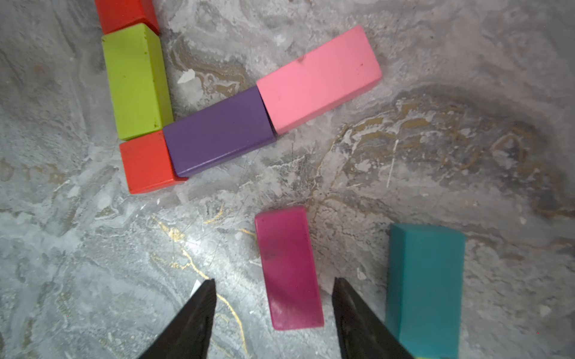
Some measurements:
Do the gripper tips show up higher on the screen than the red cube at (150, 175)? No.
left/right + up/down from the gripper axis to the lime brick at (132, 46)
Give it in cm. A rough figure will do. 9 centimeters to the left, then 10 centimeters up.
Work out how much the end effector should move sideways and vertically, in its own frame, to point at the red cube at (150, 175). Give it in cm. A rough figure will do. 7 centimeters to the left, then 4 centimeters up.
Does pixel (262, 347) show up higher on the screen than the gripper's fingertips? No.
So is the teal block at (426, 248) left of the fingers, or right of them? Right.
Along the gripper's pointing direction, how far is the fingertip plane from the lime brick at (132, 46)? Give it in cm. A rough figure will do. 7 centimeters.
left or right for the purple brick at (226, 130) Left.
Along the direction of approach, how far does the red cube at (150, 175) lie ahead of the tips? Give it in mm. 43 millimeters.
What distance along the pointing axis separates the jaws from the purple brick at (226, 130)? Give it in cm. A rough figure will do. 5 centimeters.
